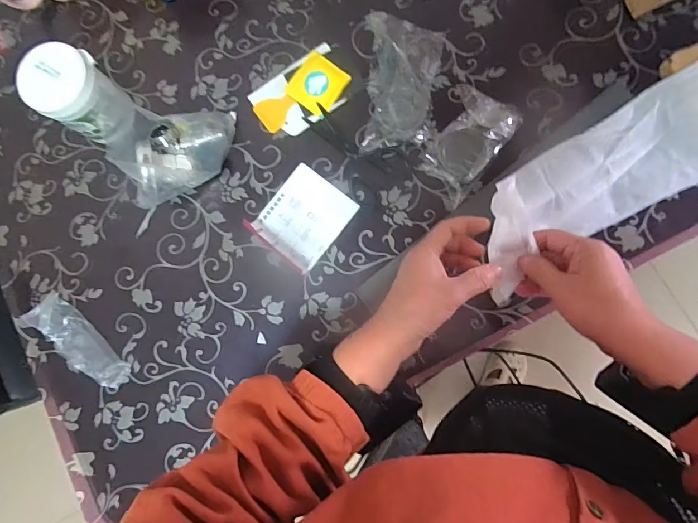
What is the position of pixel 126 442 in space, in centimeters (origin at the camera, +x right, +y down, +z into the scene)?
(-27.5, 22.4, 51.6)

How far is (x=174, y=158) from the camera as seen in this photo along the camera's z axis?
52.4 centimetres

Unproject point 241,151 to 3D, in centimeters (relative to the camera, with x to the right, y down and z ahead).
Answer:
(-14.1, -14.5, 55.0)

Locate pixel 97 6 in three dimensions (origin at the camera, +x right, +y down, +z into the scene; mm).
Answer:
(-364, -369, 604)

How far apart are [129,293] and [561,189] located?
0.54 meters

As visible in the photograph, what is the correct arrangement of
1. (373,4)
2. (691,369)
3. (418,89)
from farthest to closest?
(373,4) > (418,89) > (691,369)

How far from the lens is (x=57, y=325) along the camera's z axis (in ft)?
1.77

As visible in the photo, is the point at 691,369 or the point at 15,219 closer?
the point at 691,369

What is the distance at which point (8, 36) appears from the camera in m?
0.61

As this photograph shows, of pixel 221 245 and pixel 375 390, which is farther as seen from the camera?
pixel 221 245

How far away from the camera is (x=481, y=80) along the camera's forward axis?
524 mm

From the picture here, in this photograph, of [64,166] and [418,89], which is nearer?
[418,89]

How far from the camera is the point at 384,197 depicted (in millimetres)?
521

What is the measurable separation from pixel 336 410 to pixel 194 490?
0.11 m

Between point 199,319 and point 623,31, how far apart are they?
637mm

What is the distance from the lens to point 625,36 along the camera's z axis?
20.14 inches

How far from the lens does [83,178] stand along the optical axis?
0.57 metres

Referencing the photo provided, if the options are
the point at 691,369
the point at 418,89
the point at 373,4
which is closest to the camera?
the point at 691,369

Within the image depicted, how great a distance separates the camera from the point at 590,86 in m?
0.51

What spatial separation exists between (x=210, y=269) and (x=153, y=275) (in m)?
0.08

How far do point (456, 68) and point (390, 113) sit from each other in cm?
11.6

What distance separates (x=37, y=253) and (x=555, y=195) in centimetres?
65.4

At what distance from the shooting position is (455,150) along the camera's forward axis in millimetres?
488
